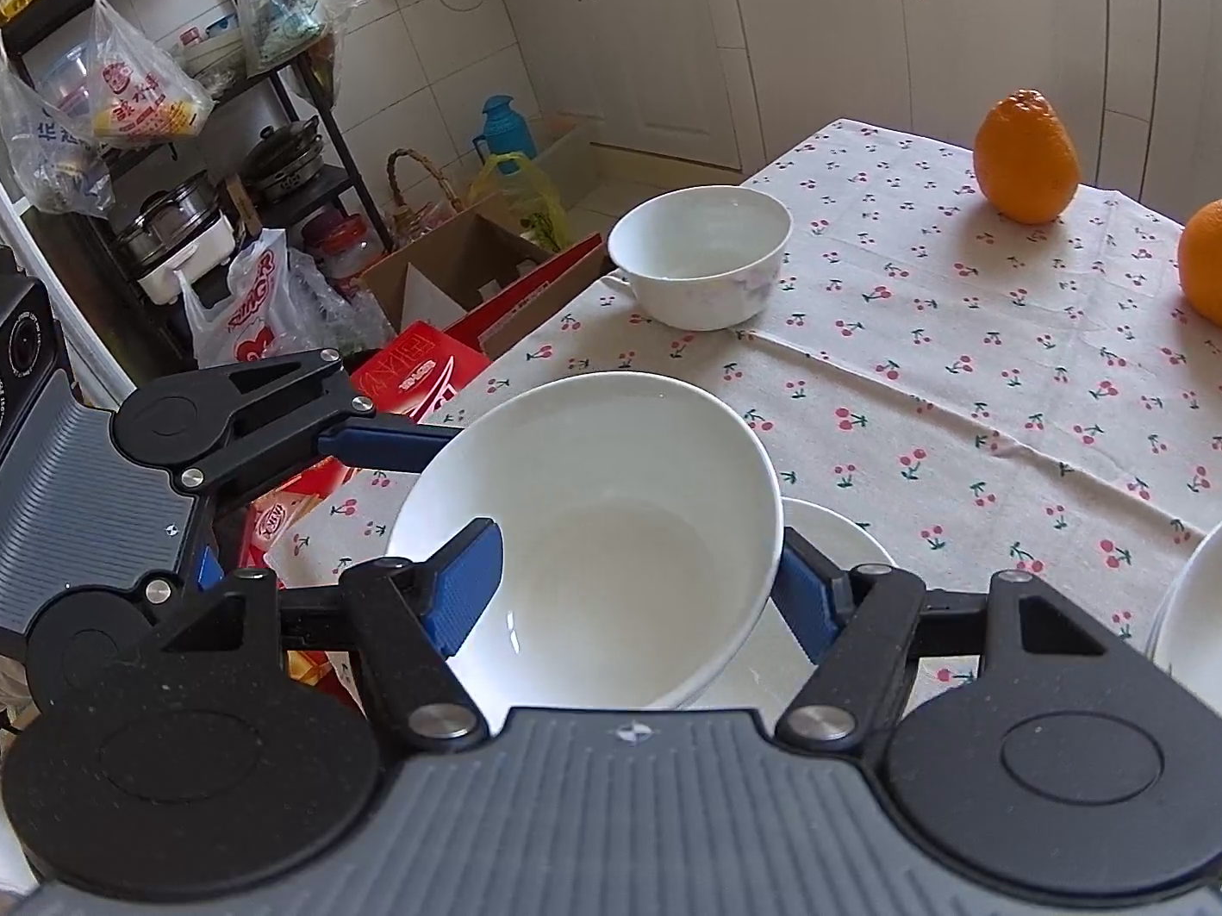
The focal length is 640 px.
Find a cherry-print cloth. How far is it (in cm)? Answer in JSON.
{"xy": [1000, 400], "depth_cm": 29.7}
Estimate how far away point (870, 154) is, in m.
0.50
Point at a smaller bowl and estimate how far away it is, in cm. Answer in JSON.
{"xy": [699, 253], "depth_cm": 41.6}
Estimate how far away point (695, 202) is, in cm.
41.1
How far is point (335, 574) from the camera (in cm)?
31.3
